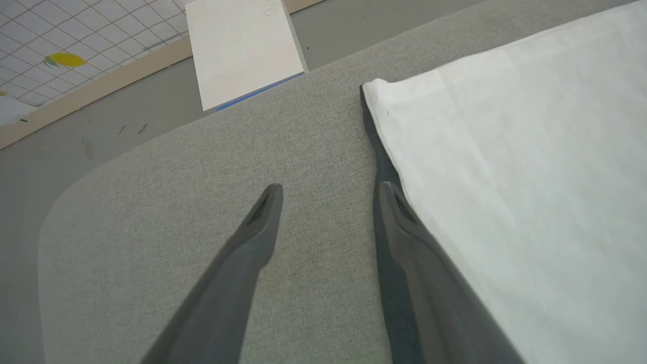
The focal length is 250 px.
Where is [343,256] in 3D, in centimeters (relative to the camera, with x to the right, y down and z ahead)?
(1.6, 6.0, 17.8)

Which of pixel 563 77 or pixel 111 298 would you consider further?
pixel 111 298

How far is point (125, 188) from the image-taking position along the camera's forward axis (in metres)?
0.232

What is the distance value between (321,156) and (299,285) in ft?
0.321

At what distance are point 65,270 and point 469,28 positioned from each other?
0.439 metres

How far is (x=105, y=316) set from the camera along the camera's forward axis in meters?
0.209

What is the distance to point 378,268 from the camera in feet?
0.562

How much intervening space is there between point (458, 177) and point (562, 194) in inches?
2.59

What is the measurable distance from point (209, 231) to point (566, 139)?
273 mm

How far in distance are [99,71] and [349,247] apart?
1.029 m

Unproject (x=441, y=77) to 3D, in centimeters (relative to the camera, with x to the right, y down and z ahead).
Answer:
(9.4, -7.6, 19.3)

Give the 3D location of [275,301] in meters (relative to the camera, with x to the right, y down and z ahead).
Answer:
(-0.034, 0.094, 0.181)

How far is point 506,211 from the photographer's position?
6.32 inches

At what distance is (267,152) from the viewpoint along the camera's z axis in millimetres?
208

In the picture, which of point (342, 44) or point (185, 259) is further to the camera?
point (342, 44)

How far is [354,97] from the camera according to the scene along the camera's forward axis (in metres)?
0.206

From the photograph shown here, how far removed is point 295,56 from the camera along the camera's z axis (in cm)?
51.9

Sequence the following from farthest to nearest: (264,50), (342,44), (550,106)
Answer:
(342,44) > (264,50) > (550,106)

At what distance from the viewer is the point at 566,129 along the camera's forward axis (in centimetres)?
16.4

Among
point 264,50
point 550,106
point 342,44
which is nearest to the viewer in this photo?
point 550,106

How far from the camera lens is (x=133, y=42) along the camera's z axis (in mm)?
705

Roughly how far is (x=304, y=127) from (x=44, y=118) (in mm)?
1143

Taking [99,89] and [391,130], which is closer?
[391,130]
